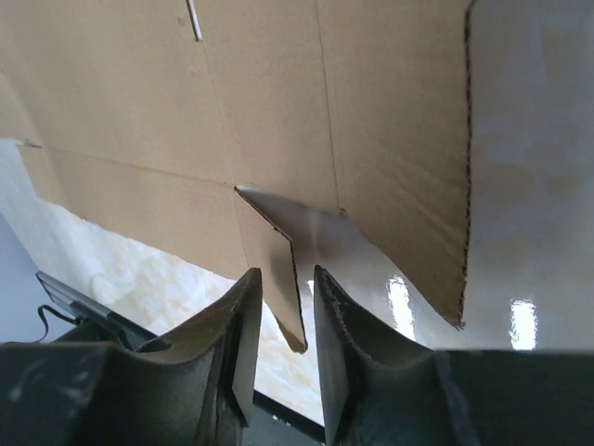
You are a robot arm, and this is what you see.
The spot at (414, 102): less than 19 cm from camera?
Yes
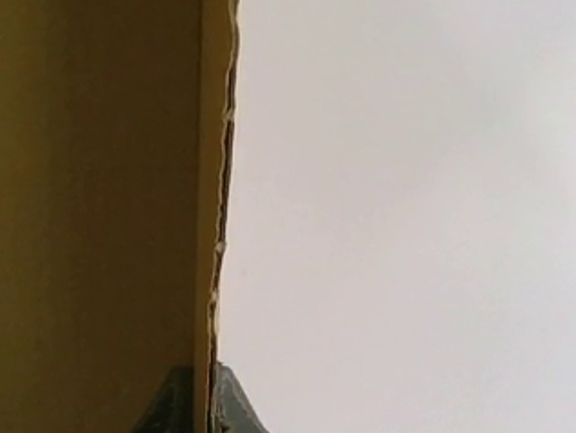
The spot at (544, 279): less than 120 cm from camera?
Yes
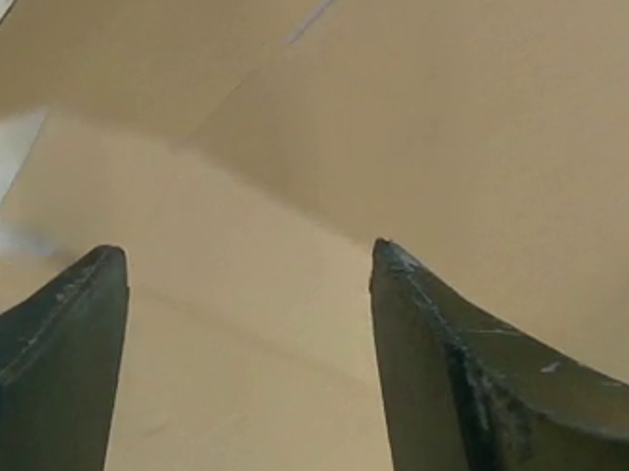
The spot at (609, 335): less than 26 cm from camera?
No
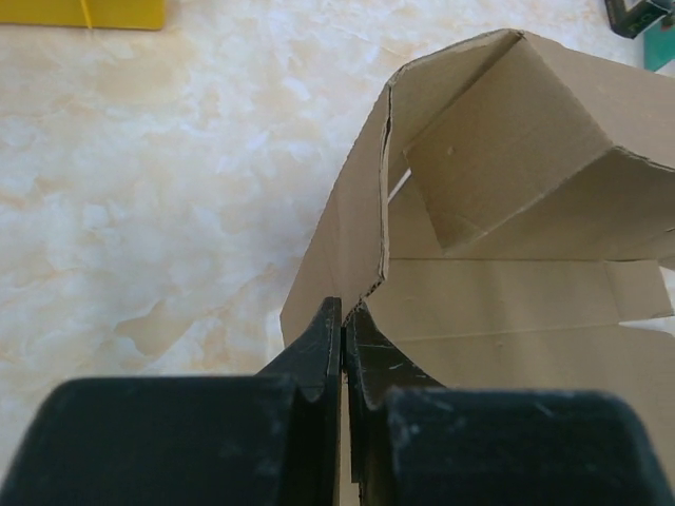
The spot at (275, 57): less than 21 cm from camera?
No
